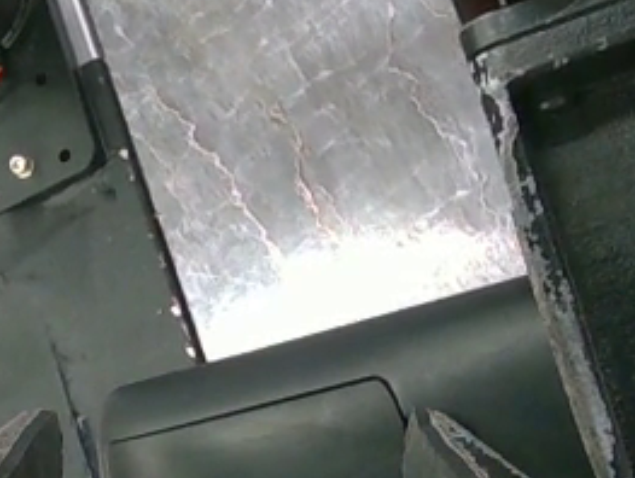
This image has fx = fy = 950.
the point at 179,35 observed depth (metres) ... 0.422
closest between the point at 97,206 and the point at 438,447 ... point at 438,447
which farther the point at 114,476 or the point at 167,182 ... point at 167,182
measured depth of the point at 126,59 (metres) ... 0.427
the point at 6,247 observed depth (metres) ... 0.419
